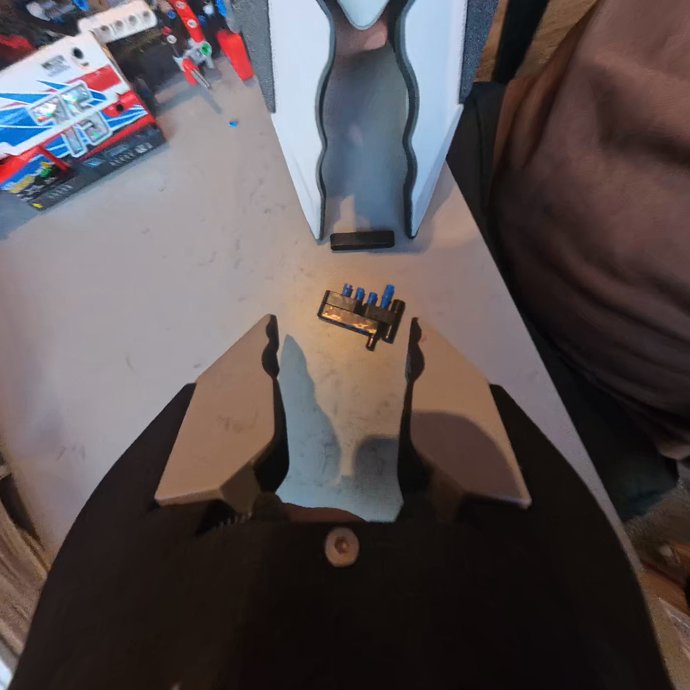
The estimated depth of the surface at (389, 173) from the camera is 19 cm.
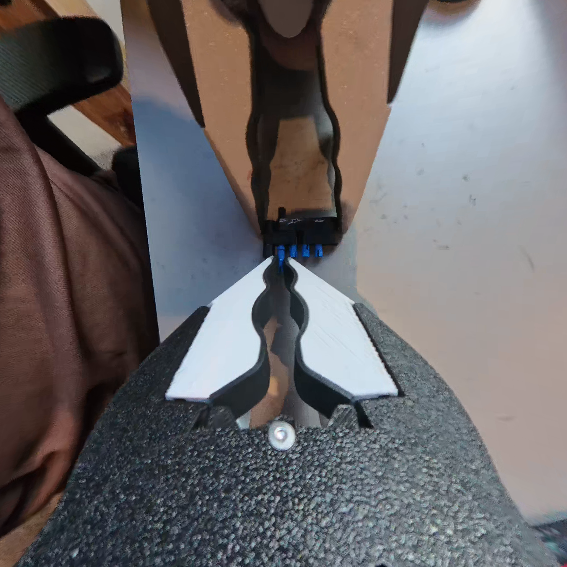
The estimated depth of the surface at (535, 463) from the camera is 12 cm.
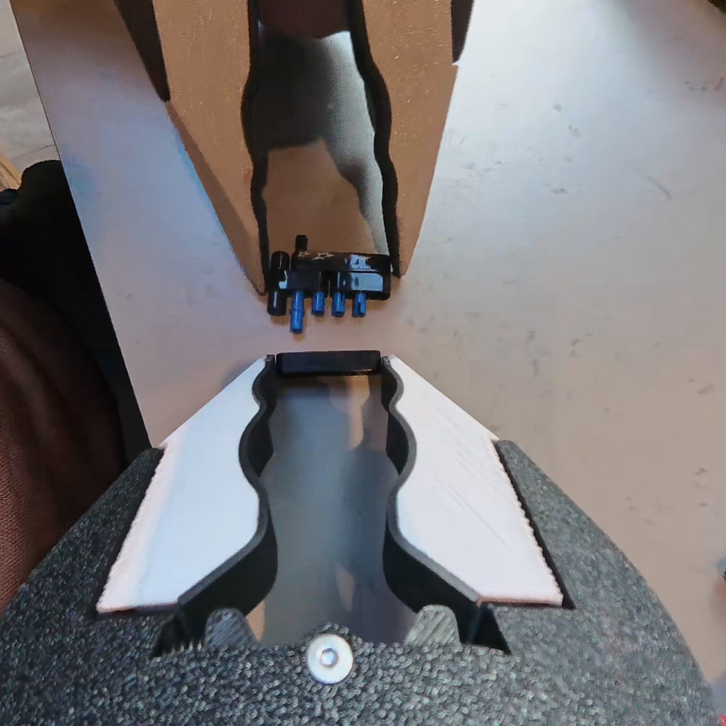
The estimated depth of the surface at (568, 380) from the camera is 16 cm.
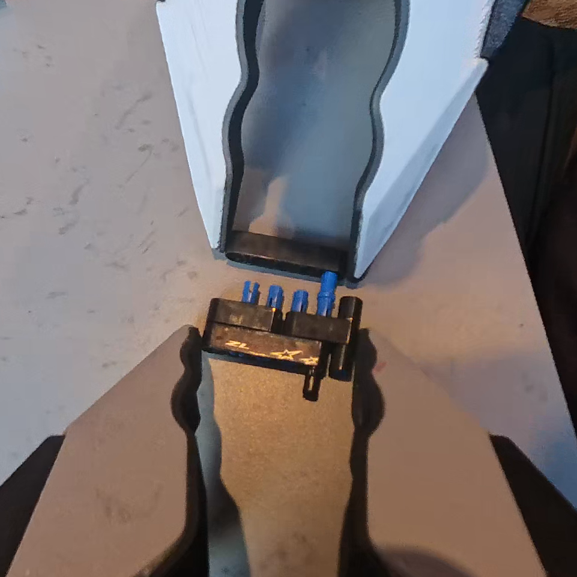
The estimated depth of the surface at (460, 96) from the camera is 13 cm.
